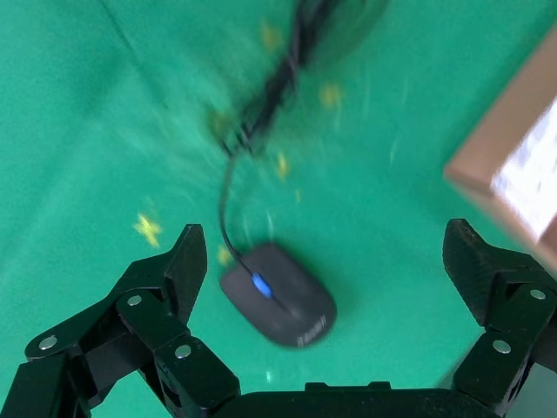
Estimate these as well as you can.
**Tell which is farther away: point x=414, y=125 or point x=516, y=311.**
It would be point x=414, y=125.

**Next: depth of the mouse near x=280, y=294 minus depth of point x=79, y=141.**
The mouse near x=280, y=294 is farther by 7.8 cm.

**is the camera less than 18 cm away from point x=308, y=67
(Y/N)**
N

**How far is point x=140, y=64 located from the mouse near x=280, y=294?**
Around 18.7 cm, point to point.

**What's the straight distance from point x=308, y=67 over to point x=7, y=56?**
Somewhere around 16.2 cm.

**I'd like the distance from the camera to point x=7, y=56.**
Roughly 19.7 cm.

